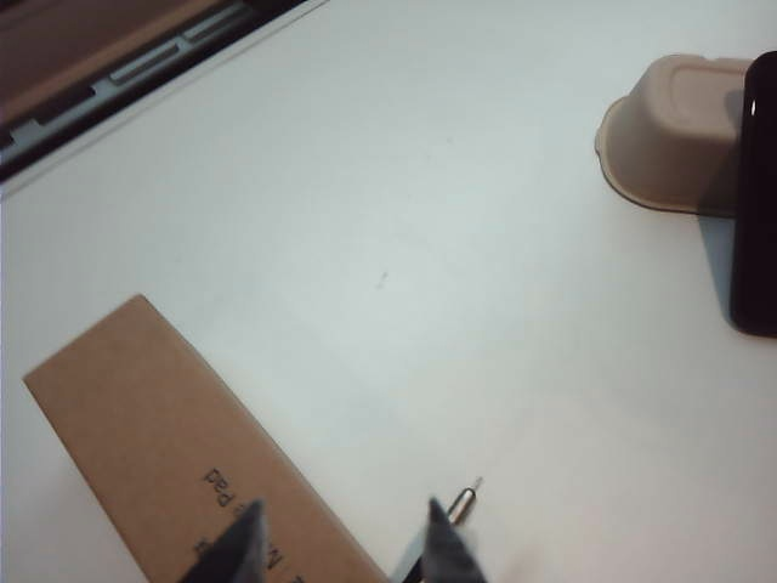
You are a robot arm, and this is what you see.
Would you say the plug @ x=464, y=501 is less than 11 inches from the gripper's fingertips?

yes

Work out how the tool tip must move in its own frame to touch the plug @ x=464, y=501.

right by 1.7 inches / down by 6.1 inches / forward by 5.3 inches

